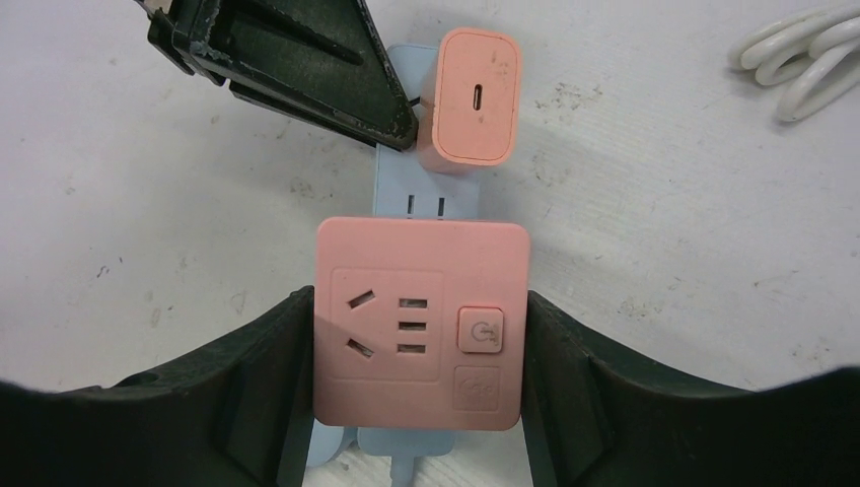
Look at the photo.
Let me know the depth of the square pink plug-in adapter @ (422, 279). Answer in cm. Just the number.
Answer: 11.8
width of the square pink plug-in adapter @ (422, 279), in cm? Just the number.
Answer: 5.6
Camera-to-light blue power strip @ (419, 193) range, in cm? Just the number.
Answer: 18.3
